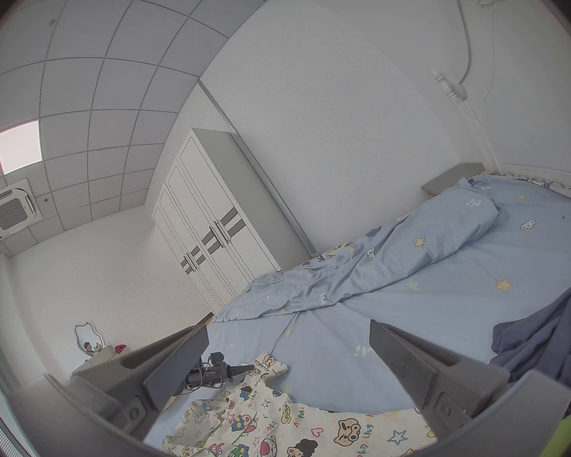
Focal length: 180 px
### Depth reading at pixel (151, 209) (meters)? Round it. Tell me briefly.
Close to 3.2m.

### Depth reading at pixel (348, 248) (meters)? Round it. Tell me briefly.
Close to 0.8m.

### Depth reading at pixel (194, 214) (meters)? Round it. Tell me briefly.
Close to 1.7m.

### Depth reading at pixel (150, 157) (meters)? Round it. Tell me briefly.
Close to 2.3m.

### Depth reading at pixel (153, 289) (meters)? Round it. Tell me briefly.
Close to 2.7m.

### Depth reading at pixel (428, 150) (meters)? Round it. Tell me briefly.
Close to 1.1m.

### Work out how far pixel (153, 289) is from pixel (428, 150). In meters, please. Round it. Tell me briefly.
Best guess: 4.3m.

